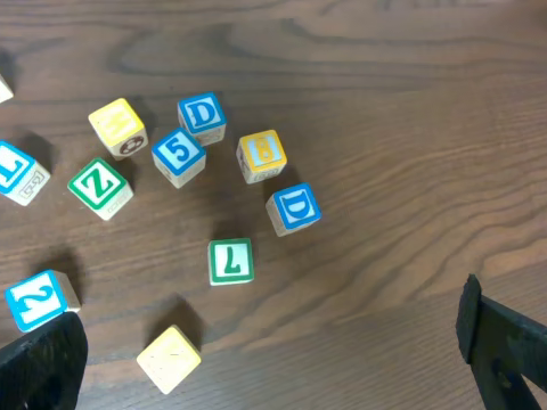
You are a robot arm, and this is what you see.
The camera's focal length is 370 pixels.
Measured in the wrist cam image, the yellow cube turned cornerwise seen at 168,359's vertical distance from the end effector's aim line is 120 millimetres down.
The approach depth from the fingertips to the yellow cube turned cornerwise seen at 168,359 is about 103 millimetres.
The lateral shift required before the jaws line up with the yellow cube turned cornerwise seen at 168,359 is 63 millimetres left.
